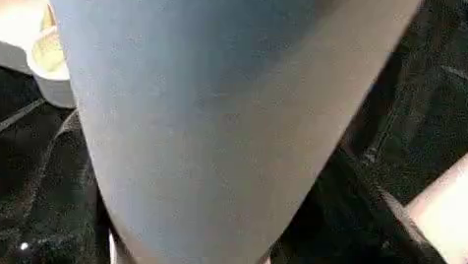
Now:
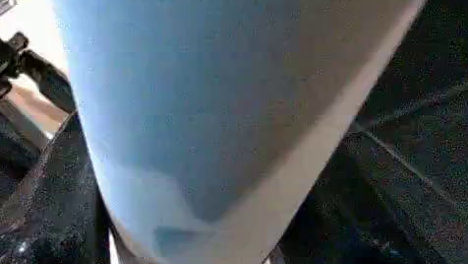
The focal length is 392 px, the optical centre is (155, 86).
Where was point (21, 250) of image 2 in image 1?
on the gripper
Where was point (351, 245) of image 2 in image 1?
on the gripper
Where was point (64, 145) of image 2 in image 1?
on the gripper
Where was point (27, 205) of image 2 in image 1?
on the gripper
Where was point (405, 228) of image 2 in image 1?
on the gripper
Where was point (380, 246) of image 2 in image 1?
on the gripper
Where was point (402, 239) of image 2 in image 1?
on the gripper
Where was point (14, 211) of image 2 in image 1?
on the gripper
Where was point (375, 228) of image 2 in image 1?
on the gripper
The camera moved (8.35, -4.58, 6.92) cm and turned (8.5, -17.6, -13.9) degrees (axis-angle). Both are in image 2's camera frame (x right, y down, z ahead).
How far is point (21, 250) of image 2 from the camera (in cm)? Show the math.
Same point in image 1: it moves with the camera, so can't triangulate
Depth ≈ 6.3 cm
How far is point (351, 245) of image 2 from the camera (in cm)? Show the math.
Same point in image 1: it moves with the camera, so can't triangulate
Depth ≈ 6.8 cm
